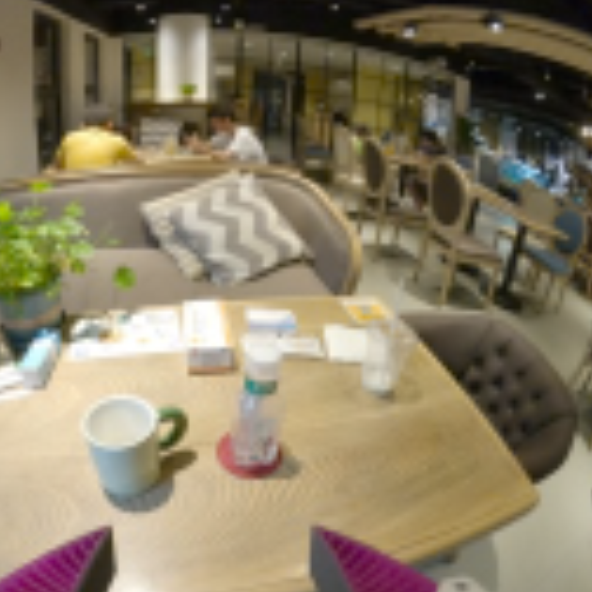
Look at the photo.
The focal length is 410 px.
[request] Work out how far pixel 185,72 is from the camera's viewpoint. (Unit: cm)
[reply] It's roughly 456.4 cm from the lens.
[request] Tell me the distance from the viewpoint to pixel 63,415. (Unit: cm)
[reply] Its depth is about 51.7 cm.
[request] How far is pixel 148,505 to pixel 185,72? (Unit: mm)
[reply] Around 5327 mm.
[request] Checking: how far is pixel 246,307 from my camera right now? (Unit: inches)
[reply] 34.1 in, roughly.
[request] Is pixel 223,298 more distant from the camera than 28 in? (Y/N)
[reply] Y.
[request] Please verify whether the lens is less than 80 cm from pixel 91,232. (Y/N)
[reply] N.
